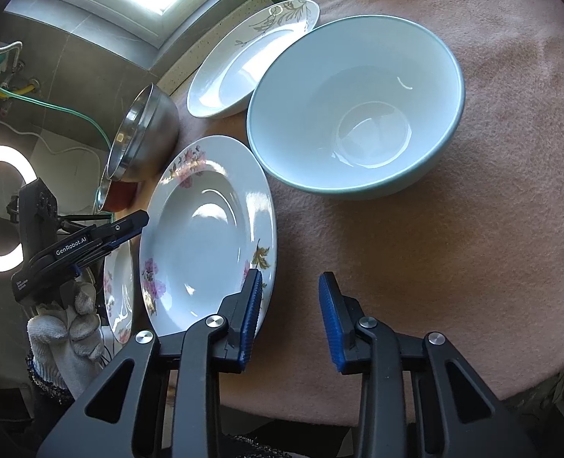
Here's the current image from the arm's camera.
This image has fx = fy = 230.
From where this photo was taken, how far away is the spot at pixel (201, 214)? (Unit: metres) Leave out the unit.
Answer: 0.213
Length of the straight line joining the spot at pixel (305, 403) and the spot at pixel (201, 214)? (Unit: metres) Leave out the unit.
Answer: 0.184
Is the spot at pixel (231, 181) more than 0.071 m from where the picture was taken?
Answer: Yes
